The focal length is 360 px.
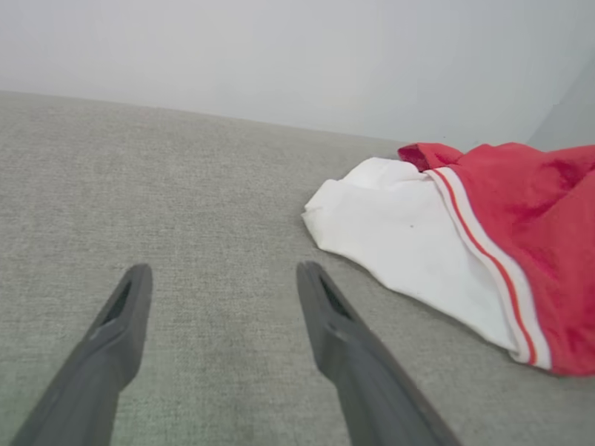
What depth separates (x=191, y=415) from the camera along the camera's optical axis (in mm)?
128

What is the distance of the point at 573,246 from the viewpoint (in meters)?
0.238

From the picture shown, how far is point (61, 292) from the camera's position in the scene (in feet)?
0.471

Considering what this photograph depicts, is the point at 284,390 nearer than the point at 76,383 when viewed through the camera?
No

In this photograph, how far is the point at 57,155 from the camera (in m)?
0.214

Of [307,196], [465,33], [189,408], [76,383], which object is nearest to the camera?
[76,383]

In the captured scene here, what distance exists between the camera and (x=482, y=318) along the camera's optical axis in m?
0.206

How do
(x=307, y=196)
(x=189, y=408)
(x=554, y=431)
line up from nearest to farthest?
(x=189, y=408), (x=554, y=431), (x=307, y=196)

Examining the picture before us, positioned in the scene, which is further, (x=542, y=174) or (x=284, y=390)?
(x=542, y=174)

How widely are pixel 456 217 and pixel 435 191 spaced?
0.028 m

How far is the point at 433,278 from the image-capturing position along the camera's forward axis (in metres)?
0.220

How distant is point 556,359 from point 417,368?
0.237 ft

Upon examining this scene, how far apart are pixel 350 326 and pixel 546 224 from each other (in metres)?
0.219

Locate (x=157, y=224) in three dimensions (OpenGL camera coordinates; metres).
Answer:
(-0.077, -0.001, -0.193)

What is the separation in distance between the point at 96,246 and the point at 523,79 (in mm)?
618

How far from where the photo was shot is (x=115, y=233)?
0.178 metres

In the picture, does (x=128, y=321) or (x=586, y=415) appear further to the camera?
(x=586, y=415)

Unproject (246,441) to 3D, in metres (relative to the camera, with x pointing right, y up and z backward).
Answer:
(-0.018, -0.078, -0.129)

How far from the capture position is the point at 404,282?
211 mm

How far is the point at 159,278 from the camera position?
0.543 feet

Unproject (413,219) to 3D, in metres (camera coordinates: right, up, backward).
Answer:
(0.075, 0.002, -0.261)

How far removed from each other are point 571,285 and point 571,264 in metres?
0.016

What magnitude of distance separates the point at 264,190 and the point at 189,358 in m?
0.134
